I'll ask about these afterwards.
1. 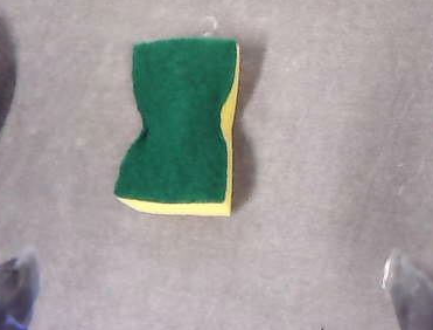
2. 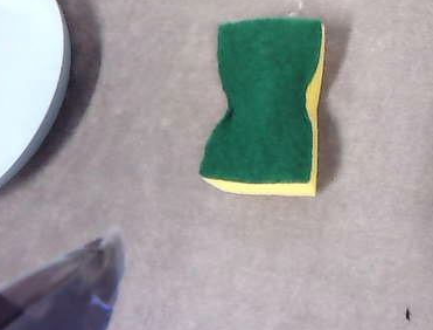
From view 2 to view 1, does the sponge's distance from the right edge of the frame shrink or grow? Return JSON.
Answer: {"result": "grow"}
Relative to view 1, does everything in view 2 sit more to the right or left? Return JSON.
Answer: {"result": "right"}
